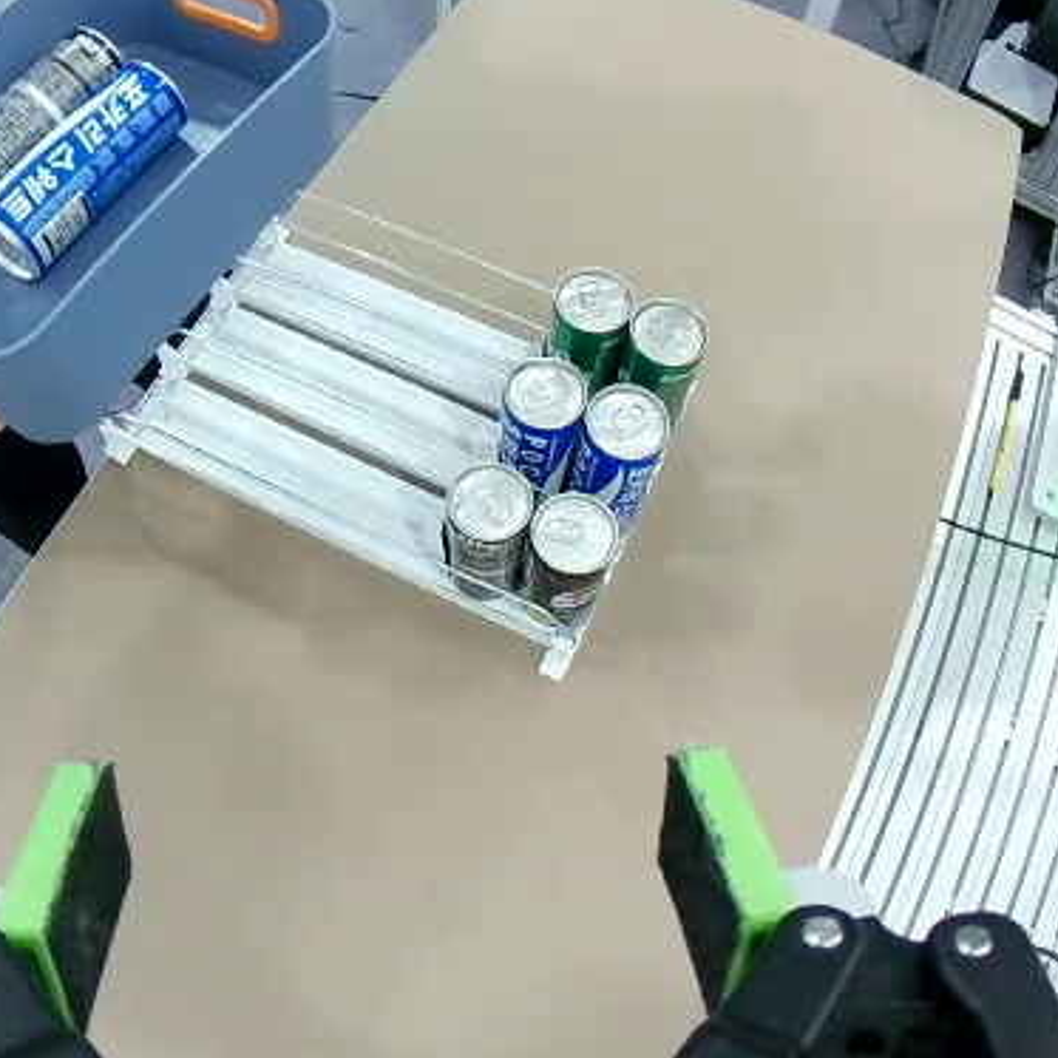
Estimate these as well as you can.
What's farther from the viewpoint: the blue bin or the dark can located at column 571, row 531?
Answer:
dark can
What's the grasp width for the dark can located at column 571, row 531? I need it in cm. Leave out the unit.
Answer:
4.7
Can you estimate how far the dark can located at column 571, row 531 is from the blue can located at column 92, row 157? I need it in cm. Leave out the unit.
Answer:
34.9
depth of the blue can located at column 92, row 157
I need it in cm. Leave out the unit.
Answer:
53.5
